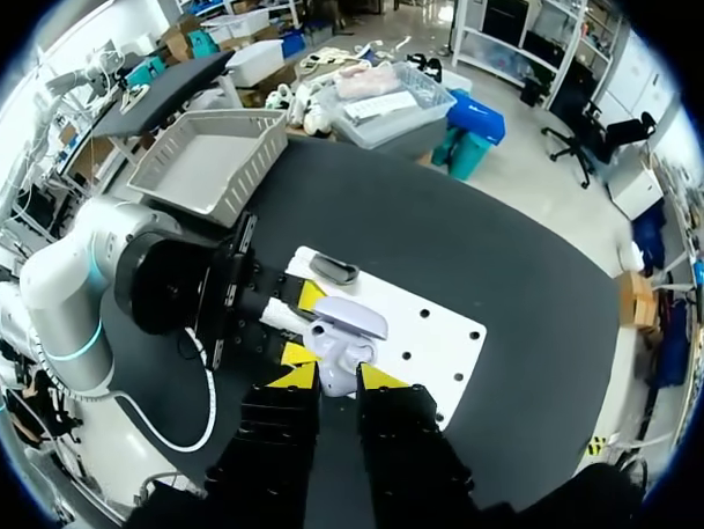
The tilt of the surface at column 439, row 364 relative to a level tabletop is 0°.
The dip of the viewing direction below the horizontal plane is 70°.
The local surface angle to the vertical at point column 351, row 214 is 90°.
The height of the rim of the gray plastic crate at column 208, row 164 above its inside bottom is 79 millimeters.
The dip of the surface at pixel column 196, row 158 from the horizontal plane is 1°.
